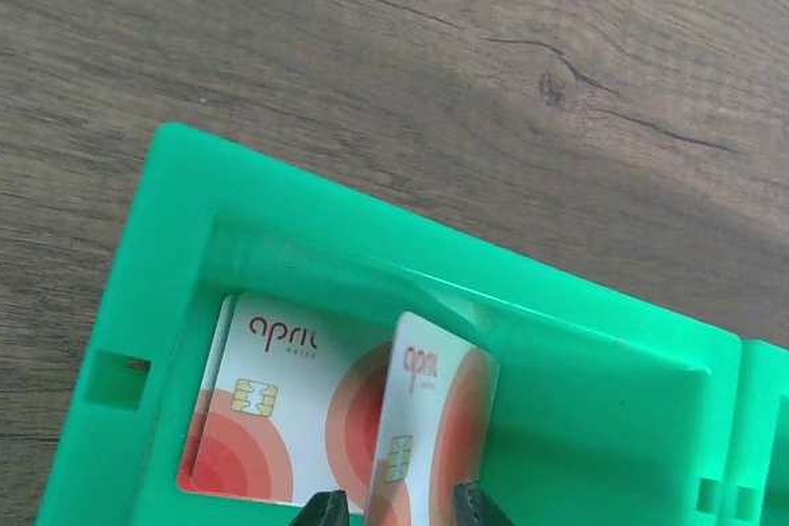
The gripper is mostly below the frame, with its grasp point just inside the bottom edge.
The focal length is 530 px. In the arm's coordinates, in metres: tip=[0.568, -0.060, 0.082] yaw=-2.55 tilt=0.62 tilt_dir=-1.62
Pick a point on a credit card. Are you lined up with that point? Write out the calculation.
Credit card: pixel (430, 445)
Where the gripper would land if lowered vertically: (319, 462)
Error right in the image ≈ 0.018 m
Error up in the image ≈ 0.009 m
Image right, in the arm's axes = (cos(yaw), sin(yaw)) = (cos(-2.55), sin(-2.55)) = (-0.830, -0.558)
Image up, in the arm's axes = (-sin(yaw), cos(yaw)) = (0.558, -0.830)
Move = error right × image right + error up × image up = 0.018 × (-0.830, -0.558) + 0.009 × (0.558, -0.830) = (-0.010, -0.018) m
New position = tip + move = (0.568, -0.060) + (-0.010, -0.018) = (0.558, -0.078) m
Distance to move = √((-0.010)² + (-0.018)²) = 0.021 m
Lined up (within 0.02 m)? 0.021 ≥ 0.02, so no
